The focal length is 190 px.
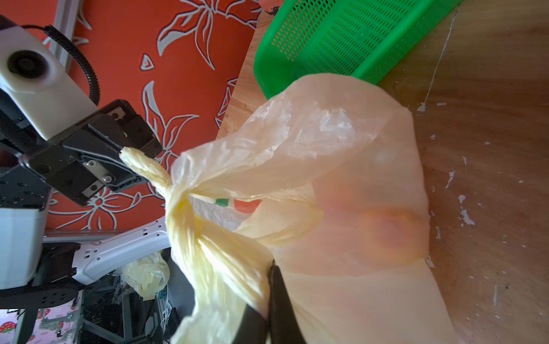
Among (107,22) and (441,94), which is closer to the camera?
(441,94)

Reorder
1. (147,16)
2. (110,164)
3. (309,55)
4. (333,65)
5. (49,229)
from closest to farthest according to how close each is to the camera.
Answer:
(110,164), (333,65), (309,55), (147,16), (49,229)

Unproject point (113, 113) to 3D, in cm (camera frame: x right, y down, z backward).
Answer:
(-17.5, -5.9, -20.2)

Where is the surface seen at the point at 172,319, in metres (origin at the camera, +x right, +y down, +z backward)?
(-0.361, 0.486, -0.681)

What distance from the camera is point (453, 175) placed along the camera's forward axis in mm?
249

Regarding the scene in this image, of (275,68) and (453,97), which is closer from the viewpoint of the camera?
(453,97)

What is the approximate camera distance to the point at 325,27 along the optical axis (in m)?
0.42

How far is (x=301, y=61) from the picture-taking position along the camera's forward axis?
1.502ft

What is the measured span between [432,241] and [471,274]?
0.04m

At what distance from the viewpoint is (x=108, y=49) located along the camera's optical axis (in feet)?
1.60

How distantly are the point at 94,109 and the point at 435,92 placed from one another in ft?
1.40

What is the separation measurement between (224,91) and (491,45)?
2.230ft

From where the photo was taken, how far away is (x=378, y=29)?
34.1 centimetres

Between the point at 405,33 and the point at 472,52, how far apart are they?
0.10 m

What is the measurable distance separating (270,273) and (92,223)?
2.681 feet

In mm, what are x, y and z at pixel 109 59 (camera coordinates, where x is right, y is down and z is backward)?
(-443, -280, -496)

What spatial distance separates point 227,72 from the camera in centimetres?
70.1

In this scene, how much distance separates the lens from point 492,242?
0.719 ft

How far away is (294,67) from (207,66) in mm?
352

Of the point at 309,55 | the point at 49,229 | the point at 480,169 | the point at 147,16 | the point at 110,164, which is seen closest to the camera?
the point at 110,164

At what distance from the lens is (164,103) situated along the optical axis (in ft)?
2.01

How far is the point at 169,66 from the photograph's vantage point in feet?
1.92

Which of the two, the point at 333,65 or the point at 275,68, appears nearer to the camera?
the point at 333,65
